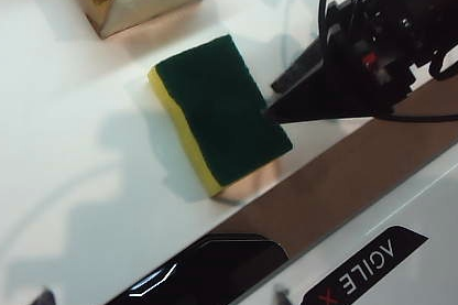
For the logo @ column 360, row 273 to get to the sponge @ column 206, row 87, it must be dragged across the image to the left.
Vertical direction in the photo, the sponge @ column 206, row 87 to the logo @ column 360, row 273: down.
